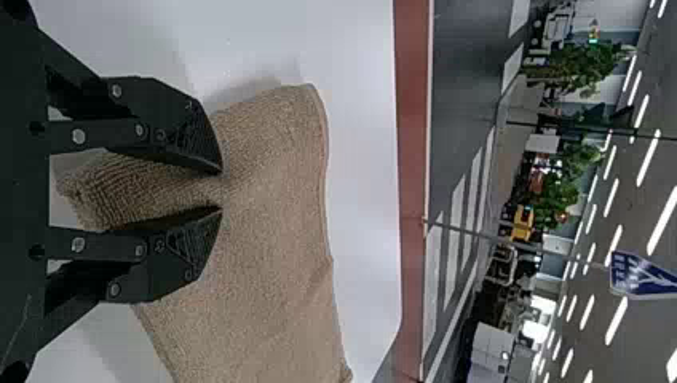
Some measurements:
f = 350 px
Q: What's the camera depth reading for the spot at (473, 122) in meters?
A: 4.62 m
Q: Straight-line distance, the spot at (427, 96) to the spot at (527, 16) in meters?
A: 5.56 m
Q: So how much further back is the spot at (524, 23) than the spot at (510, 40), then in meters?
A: 0.93 m
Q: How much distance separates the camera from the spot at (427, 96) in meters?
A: 2.99 m
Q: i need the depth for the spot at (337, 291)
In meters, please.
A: 0.43 m
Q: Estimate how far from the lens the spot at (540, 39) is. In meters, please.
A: 7.83 m
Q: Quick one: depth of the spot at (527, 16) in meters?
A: 6.84 m
